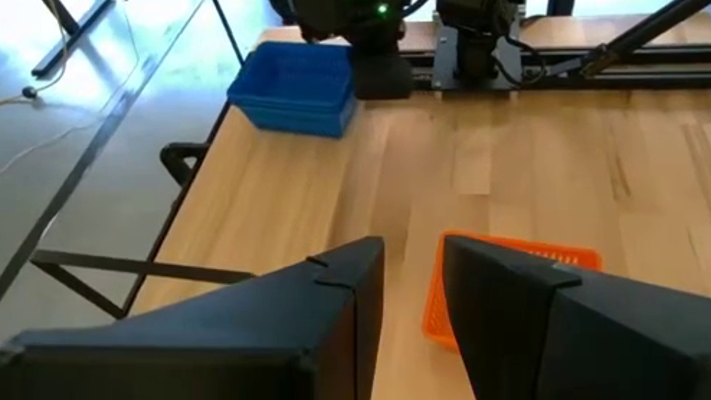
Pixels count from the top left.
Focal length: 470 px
[request] What's the distance from my viewpoint to pixel <497, 55> in centimeters?
[reply] 70.9
[request] I want to know how far pixel <530, 215> is from the camera. Give it in centimeters.
[reply] 56.7
[request] Need the closer of pixel <121, 179> and pixel <62, 28> to the camera.
[reply] pixel <121, 179>
[request] What's the distance to pixel <694, 3> from the camera position in centimeters?
[reply] 56.7
[request] What distance is pixel <543, 56> from the camera at in centimeters?
[reply] 71.8
